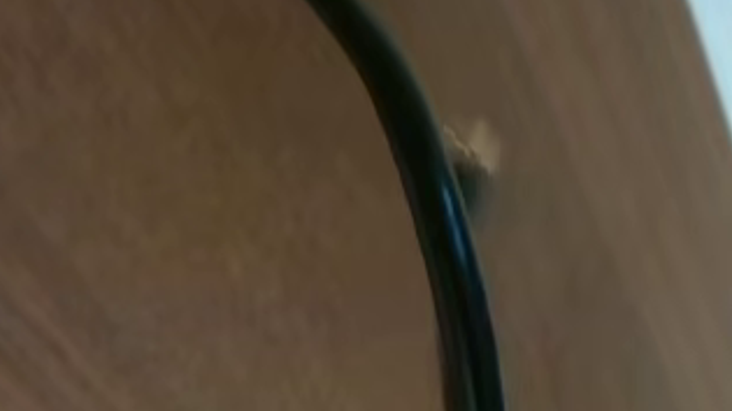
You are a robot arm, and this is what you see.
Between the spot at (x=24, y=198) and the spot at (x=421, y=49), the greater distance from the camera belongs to the spot at (x=421, y=49).
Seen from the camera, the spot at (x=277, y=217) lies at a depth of 31.6 cm.
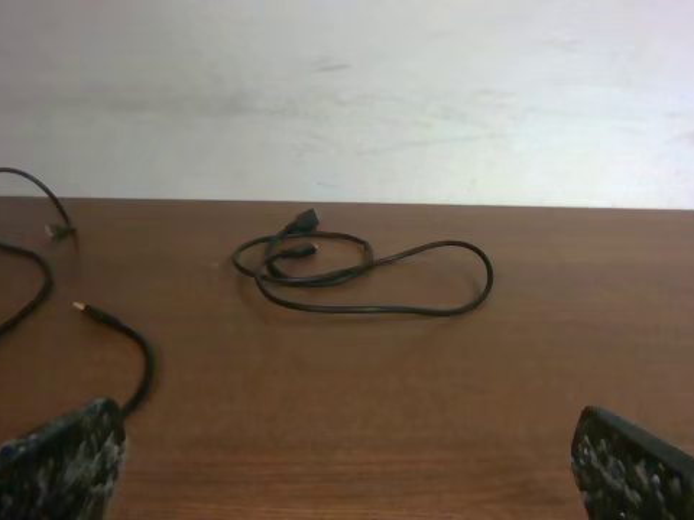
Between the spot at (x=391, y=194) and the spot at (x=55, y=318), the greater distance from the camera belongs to the spot at (x=391, y=194).
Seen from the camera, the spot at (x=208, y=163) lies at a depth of 61.1 cm.
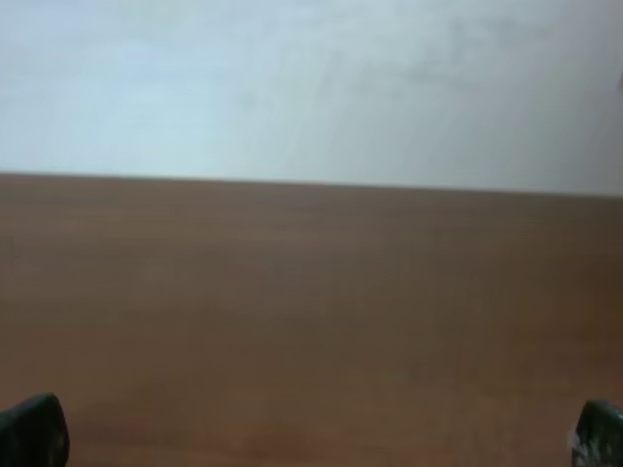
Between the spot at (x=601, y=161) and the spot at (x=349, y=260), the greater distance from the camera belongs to the spot at (x=601, y=161).
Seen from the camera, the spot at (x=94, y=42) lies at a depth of 57.0 cm.
